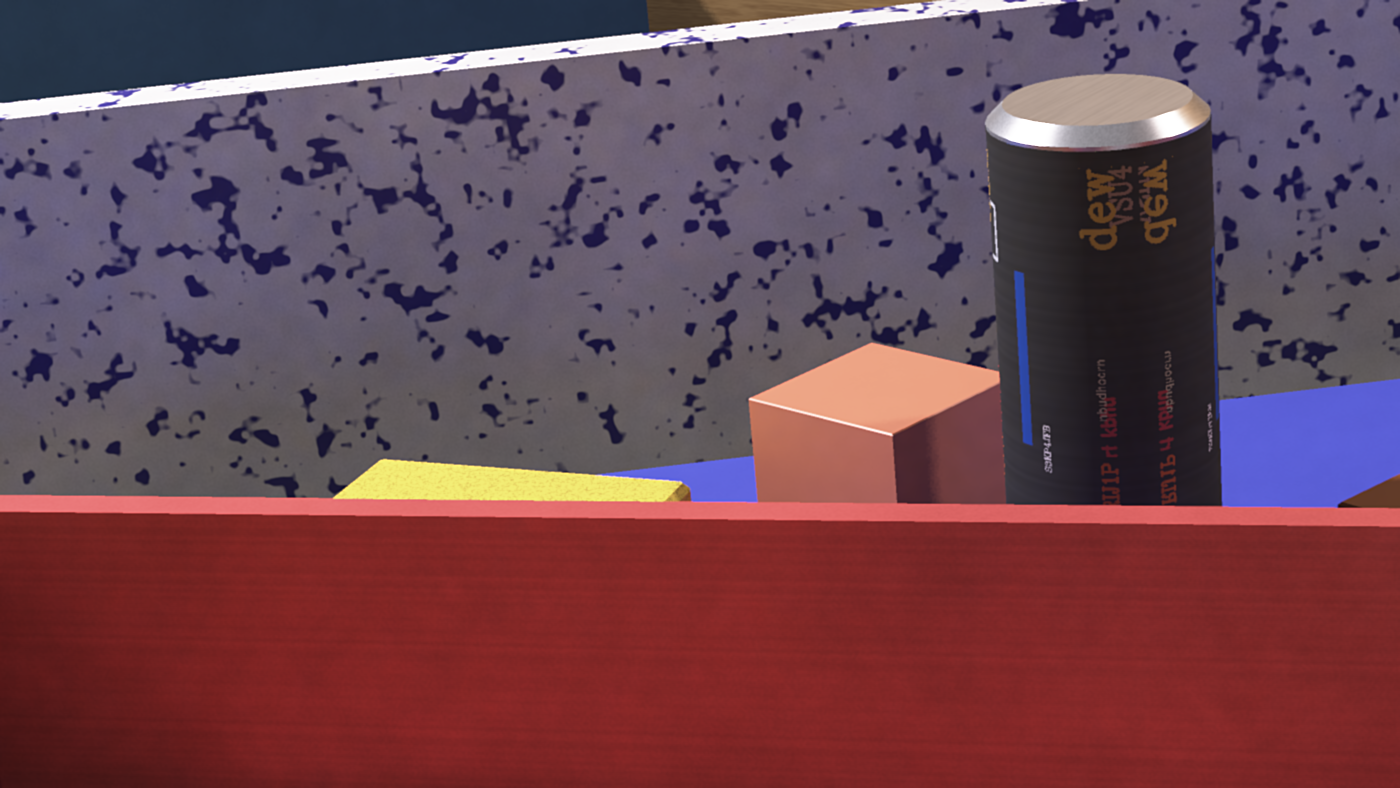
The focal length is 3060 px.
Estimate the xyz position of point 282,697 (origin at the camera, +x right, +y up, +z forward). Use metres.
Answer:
(-0.095, -0.069, 0.697)

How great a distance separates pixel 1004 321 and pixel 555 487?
0.140 metres

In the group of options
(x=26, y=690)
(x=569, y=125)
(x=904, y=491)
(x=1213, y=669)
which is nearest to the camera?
(x=1213, y=669)

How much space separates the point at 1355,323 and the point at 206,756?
0.442 metres

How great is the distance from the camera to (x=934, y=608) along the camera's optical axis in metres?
0.652

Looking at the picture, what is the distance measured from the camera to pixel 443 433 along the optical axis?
966mm

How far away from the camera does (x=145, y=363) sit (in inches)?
37.33

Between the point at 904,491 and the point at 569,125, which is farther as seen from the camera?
the point at 569,125

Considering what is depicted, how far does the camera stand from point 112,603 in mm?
698

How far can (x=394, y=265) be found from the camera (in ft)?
3.103

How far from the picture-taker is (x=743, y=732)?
26.51 inches

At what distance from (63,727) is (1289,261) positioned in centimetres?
44.4

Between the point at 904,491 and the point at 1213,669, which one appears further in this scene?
the point at 904,491

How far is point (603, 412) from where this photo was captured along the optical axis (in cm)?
97.0

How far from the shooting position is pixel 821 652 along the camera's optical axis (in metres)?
0.662

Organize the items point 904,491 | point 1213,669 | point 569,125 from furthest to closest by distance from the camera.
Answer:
point 569,125 > point 904,491 > point 1213,669

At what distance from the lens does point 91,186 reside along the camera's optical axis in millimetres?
927

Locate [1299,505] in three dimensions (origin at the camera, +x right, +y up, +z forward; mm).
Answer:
(162, -30, 824)

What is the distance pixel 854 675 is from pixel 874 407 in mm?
134

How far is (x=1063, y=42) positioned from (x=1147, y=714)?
34.4 cm

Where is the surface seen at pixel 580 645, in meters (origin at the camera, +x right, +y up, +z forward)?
(-0.026, -0.056, 0.675)

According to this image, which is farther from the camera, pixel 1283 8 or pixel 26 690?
pixel 1283 8

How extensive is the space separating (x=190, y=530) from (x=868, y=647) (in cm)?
15.5
